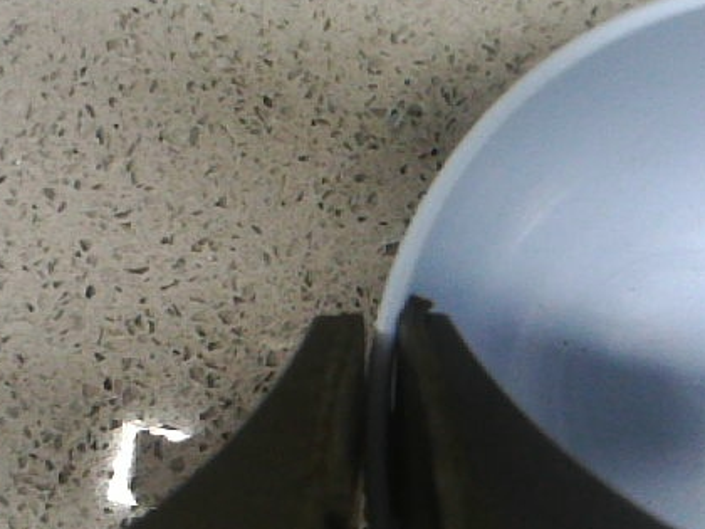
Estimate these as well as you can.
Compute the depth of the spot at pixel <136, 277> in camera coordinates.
It's roughly 17.5 cm from the lens.
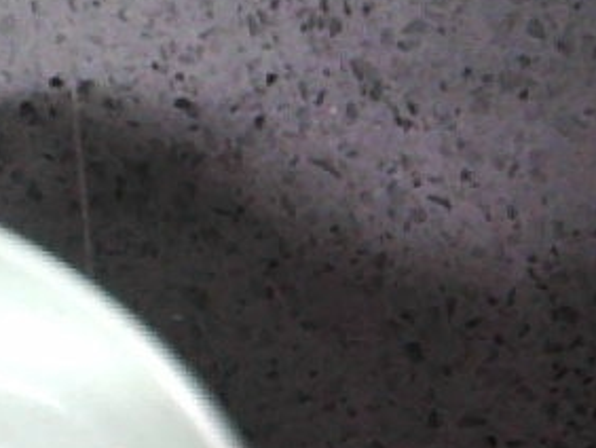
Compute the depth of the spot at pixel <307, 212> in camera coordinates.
It's roughly 17.1 cm from the lens.
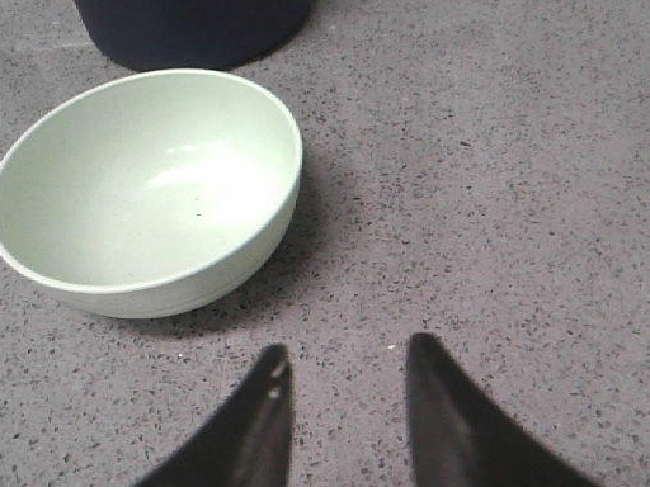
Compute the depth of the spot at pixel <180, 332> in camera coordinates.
It's roughly 28.6 cm from the lens.
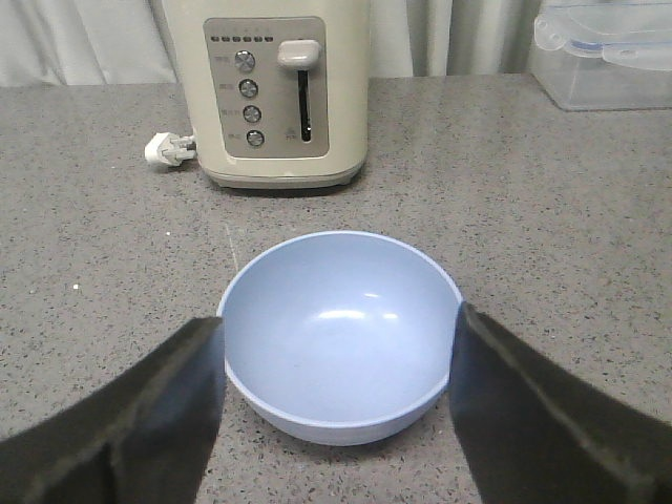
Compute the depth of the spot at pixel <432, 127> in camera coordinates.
It's roughly 54.2 cm from the lens.
